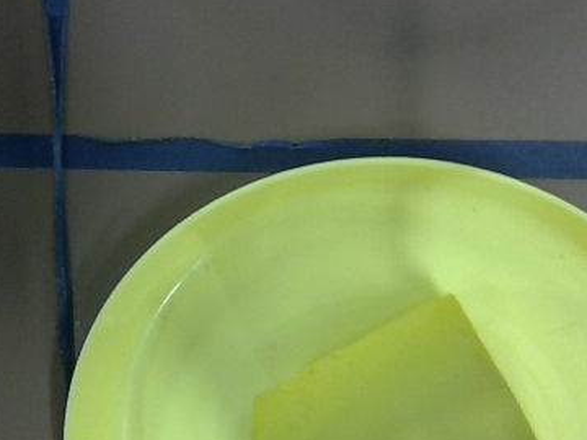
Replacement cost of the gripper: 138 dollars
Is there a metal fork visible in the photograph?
No, there is no metal fork visible.
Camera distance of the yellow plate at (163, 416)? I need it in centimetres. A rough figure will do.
Around 23cm.
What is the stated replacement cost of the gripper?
The stated replacement cost of the gripper is 138 dollars.
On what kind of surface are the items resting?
A grey-brown surface marked with blue tape
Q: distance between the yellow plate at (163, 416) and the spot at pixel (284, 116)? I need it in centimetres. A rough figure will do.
Around 10cm.
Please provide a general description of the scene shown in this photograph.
A round, yellow-green plate or shallow dish occupies the lower part of the image, and a flat-looking yellow object with straight edges lies in it. The dish rests on a dull grey-brown surface. Strips of blue tape cross that surface, one running horizontally and another running vertically near the left side.
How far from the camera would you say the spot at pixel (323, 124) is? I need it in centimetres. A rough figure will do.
Around 21cm.
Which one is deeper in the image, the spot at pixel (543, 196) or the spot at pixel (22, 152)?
The spot at pixel (22, 152).
